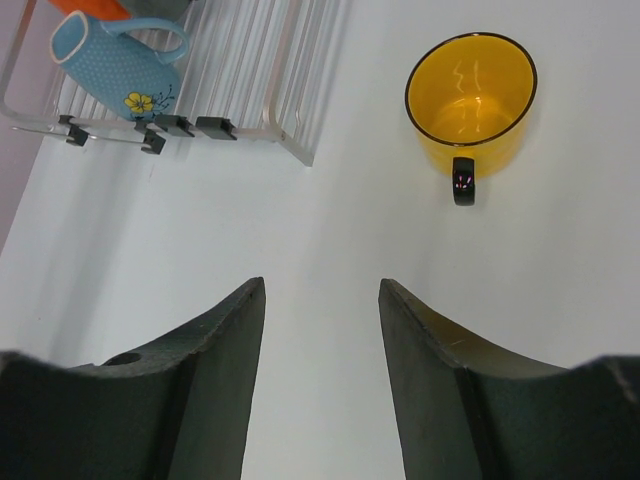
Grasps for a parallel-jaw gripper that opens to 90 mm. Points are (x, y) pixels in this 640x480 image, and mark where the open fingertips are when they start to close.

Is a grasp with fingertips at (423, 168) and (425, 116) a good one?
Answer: No

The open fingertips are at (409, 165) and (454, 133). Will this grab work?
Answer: Yes

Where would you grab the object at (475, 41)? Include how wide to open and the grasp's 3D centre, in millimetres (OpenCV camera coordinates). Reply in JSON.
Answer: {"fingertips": [[440, 184], [549, 111]], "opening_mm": 89, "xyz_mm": [123, -68, 284]}

